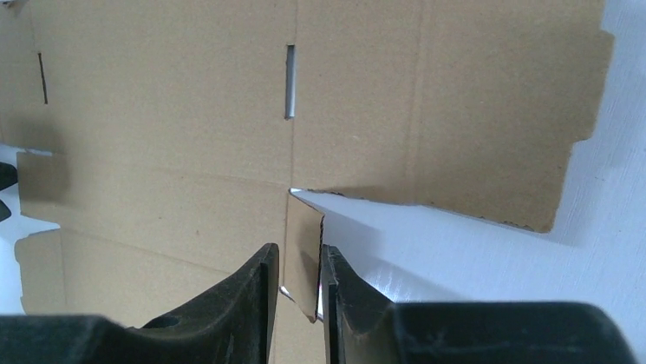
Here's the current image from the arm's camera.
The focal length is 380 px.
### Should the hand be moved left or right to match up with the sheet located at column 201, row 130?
left

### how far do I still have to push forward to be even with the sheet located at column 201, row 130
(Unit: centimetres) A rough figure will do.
6 cm

